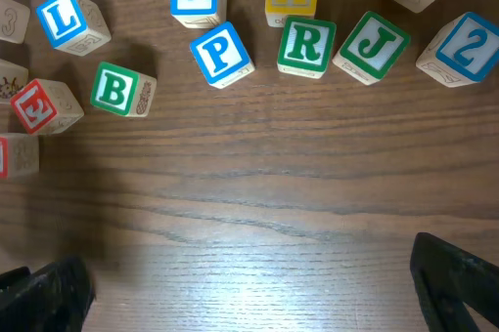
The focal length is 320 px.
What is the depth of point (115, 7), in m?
0.235
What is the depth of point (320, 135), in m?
0.222
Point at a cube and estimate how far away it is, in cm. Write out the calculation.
Position in the image: (376, 43)
Edges: (349, 34), (393, 64)
Size in the image = √((393 - 349)² + (64 - 34)²) = 53 px
Physical size ≈ 3.0 cm
Distance = focal length × physical size / size in the image = 320 × 3.0 / 53 = 18.1 cm
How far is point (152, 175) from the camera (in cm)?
24.6
